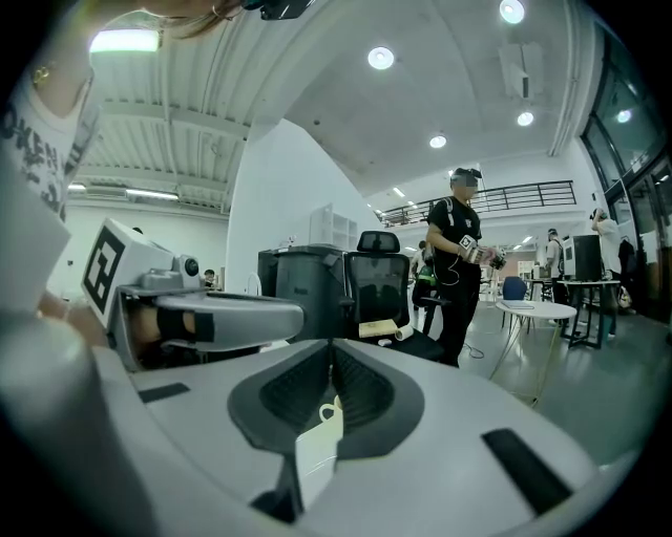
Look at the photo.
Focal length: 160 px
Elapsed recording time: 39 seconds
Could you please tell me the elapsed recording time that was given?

The elapsed recording time given is 39 seconds.

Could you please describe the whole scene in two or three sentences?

The photo shows a bright, spacious indoor room with white walls, ceiling lights and a railed upper level, seen through a wide-angle lens. A person in dark clothes wearing a headset stands near a black office chair, and other people and tables are visible further back. Gripper parts fill the foreground, and part of another person can be seen at the left edge.

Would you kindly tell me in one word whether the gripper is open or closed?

Closed

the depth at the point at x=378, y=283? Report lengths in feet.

3.8

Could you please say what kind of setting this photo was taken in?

It was taken indoors, in a large open workspace with tables and chairs.

